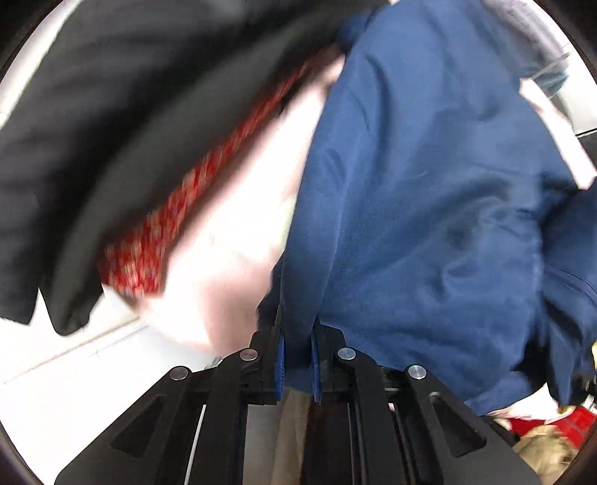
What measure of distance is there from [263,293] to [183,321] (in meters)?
0.121

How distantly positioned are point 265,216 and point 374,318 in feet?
0.460

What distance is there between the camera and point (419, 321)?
0.490ft

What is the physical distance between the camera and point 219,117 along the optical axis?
130 mm

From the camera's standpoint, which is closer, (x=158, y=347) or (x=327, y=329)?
(x=327, y=329)

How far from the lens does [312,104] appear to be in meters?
0.216

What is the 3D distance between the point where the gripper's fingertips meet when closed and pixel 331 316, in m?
0.030

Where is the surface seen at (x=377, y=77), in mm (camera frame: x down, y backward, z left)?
(-150, -145, -69)

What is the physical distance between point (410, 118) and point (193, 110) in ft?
0.531

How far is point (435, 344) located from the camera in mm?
151

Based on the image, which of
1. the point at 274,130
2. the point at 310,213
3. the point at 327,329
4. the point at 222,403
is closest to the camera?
the point at 222,403

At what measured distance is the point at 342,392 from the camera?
61 millimetres

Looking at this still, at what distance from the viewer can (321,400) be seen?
0.208ft

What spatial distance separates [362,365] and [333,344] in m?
0.018

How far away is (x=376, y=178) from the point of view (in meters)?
0.152

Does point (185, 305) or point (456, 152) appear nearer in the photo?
point (456, 152)

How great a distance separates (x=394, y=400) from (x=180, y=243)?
239 mm

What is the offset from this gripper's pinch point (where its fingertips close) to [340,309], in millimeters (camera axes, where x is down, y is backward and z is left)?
(4, -18, -29)

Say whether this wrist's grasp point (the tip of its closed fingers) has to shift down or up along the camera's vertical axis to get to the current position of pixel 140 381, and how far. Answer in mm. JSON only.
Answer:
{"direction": "down", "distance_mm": 374}

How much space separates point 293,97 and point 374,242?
0.613 ft

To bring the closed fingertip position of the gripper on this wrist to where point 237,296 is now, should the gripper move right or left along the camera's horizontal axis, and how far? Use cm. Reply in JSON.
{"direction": "left", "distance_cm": 6.3}

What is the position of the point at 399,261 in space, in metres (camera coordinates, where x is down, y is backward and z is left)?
(0.007, -0.153, -0.073)

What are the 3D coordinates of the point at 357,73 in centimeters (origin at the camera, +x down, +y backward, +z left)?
(-14.8, -14.4, -5.0)

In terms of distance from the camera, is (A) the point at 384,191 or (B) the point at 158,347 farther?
(B) the point at 158,347

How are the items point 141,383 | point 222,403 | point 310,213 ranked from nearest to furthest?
point 222,403
point 310,213
point 141,383

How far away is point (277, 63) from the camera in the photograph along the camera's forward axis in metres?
0.127

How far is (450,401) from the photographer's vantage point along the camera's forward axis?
4.5cm
